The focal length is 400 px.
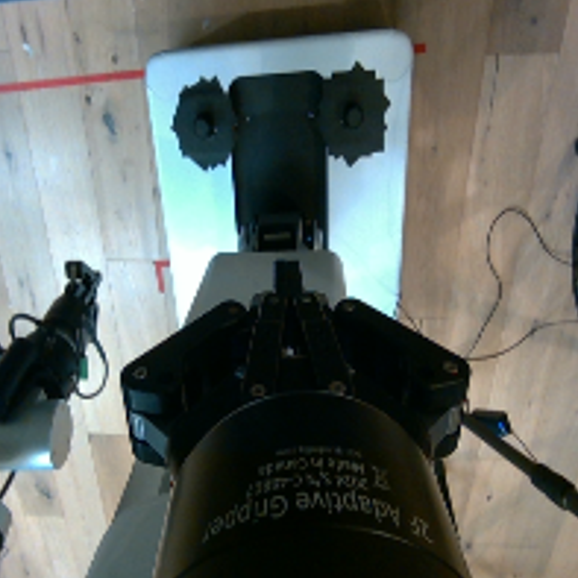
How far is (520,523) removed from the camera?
1.237 metres

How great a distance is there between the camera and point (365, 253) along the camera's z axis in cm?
83.9

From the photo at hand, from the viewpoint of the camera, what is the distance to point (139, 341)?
3.710 ft

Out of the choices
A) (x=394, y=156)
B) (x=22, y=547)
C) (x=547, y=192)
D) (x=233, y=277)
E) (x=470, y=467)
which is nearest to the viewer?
(x=233, y=277)

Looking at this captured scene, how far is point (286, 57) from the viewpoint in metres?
0.739

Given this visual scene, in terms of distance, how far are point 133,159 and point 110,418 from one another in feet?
2.056

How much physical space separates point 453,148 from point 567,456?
0.771 metres

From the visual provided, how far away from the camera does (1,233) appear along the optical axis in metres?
1.053

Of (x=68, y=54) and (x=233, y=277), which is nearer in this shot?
(x=233, y=277)

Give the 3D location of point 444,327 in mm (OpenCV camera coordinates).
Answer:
(404, 75, 1060)

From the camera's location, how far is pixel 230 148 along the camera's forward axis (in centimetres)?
78.4

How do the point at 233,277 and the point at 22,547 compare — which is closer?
the point at 233,277

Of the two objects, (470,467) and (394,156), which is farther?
(470,467)

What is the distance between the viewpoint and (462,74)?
0.872 meters

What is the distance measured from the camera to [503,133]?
906 millimetres

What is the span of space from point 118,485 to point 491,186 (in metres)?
1.294

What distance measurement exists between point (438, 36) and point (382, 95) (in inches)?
8.75

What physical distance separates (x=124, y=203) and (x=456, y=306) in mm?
868

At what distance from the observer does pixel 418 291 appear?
3.391 ft

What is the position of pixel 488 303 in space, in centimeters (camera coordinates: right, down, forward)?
(50.5, 2.9, 103.4)

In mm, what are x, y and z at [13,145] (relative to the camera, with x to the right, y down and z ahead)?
(-693, -271, 976)

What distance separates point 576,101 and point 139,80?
957 mm

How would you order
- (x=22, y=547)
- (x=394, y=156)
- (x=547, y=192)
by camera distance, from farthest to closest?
(x=22, y=547), (x=547, y=192), (x=394, y=156)
